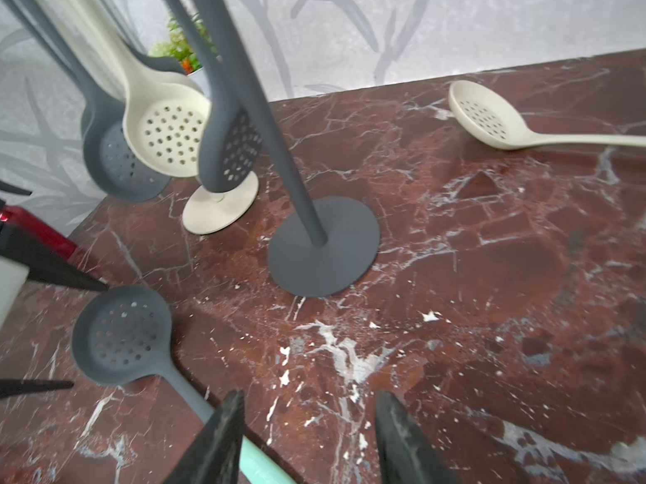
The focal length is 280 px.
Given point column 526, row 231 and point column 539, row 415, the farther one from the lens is point column 526, row 231.
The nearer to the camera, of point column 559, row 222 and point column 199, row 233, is point column 559, row 222.
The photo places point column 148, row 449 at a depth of 0.257m.
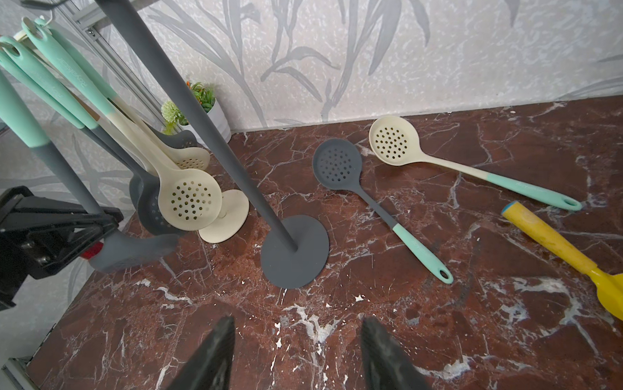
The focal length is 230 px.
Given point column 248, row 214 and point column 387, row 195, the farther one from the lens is point column 248, row 214.
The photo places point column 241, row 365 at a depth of 0.370m.
